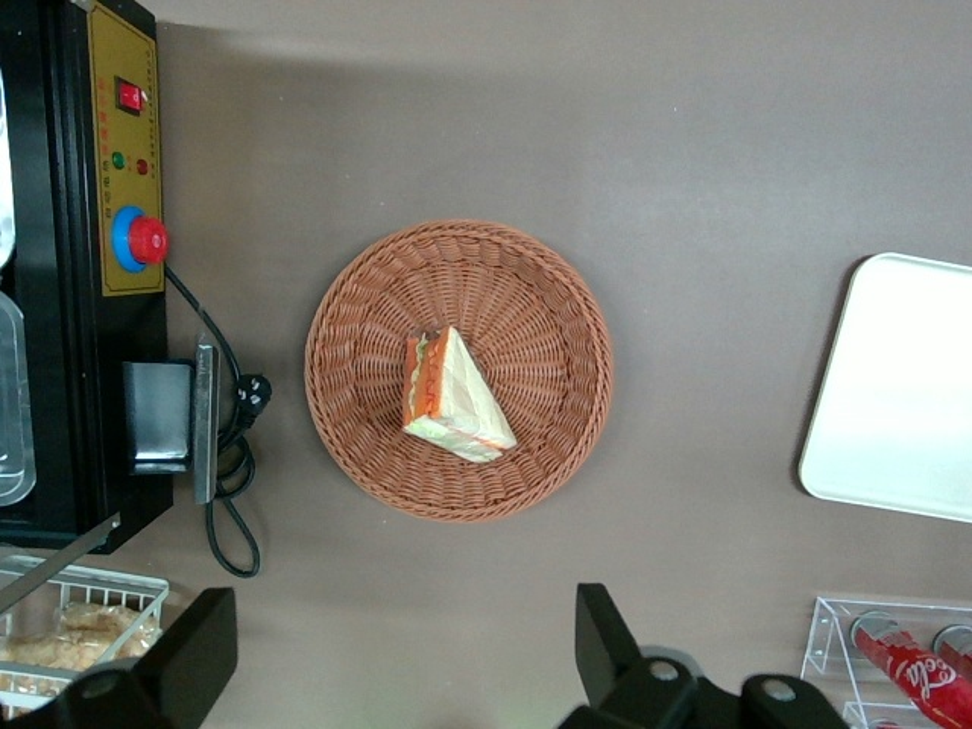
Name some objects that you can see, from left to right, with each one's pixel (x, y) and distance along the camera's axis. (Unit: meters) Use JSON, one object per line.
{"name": "white wire basket", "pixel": [23, 687], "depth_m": 0.529}
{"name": "packaged bread", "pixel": [82, 634], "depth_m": 0.599}
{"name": "black machine", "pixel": [84, 239], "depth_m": 0.463}
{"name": "wrapped sandwich", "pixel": [448, 404], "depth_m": 0.499}
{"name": "round wicker basket", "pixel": [536, 333], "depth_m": 0.592}
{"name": "clear plastic bin", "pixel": [864, 696], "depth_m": 0.683}
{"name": "white tray", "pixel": [890, 427], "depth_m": 0.626}
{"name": "red soda can", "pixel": [930, 682], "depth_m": 0.573}

